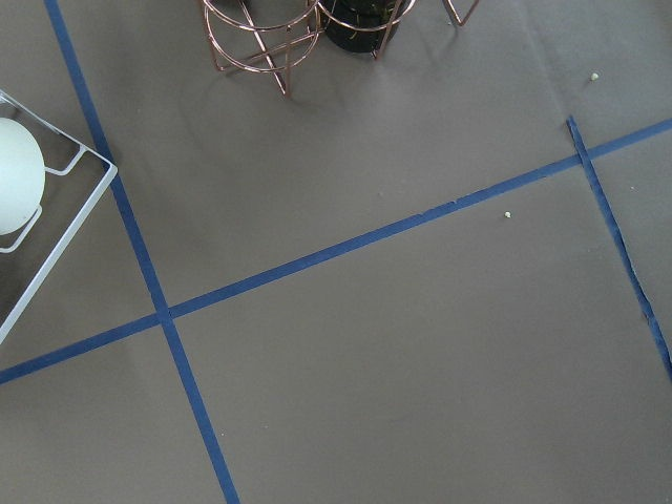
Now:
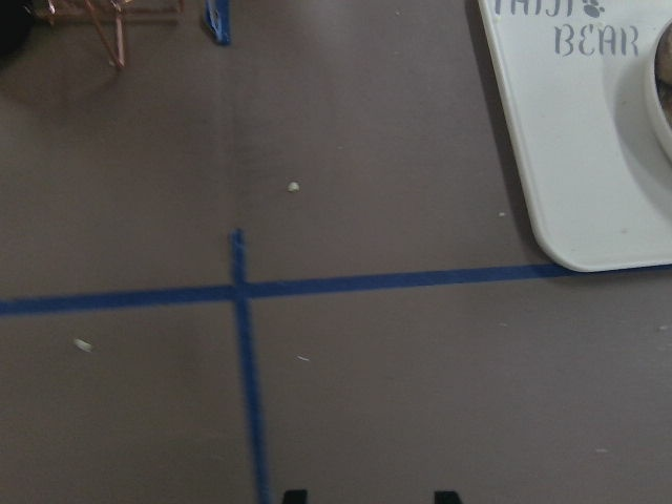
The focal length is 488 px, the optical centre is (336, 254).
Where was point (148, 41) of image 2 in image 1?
out of view
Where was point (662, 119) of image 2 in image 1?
out of view
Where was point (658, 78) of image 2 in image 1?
out of view
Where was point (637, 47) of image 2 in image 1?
out of view
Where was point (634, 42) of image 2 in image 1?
out of view
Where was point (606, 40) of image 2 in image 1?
out of view
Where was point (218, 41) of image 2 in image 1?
out of view
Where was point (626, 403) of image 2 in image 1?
out of view
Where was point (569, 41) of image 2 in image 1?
out of view
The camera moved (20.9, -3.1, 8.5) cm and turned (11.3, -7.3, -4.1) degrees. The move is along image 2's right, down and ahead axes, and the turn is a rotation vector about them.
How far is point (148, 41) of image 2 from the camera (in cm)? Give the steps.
In image 1: out of view, so can't triangulate
Estimated depth ≈ 39.4 cm
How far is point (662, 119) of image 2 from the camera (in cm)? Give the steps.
In image 1: out of view, so can't triangulate
Estimated depth ≈ 37.4 cm
